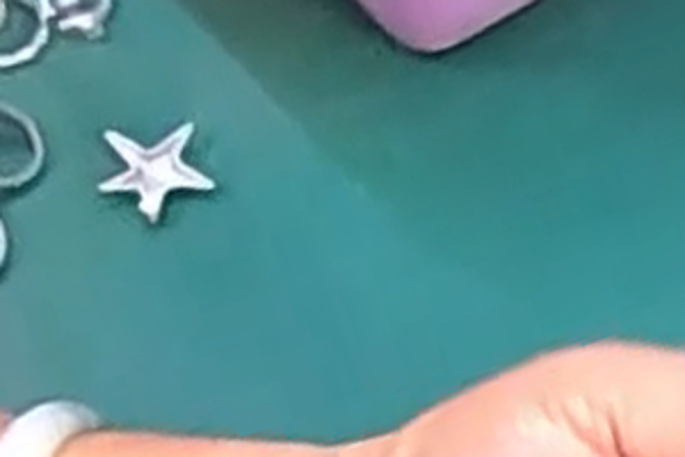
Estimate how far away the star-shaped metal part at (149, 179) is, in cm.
38.7
